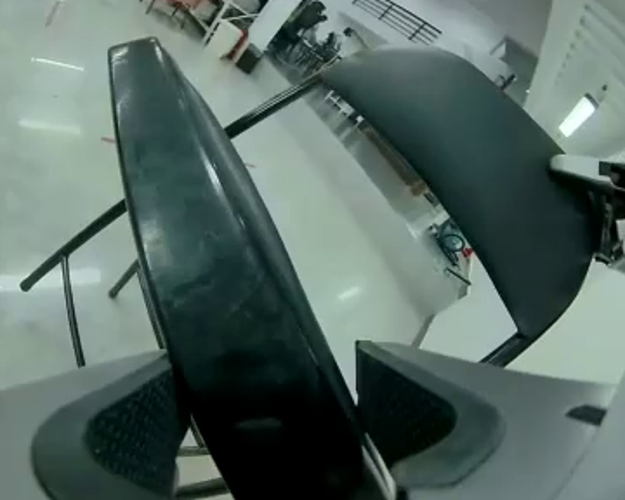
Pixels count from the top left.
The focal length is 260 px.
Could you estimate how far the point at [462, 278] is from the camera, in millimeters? It's 2285mm away.
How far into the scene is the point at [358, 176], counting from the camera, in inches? It's roughly 92in from the lens.
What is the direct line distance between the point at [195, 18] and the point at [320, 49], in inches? Just about 127in.
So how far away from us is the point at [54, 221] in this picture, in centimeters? Depth: 55cm.
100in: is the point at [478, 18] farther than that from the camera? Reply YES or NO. YES
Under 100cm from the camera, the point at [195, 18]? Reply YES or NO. NO
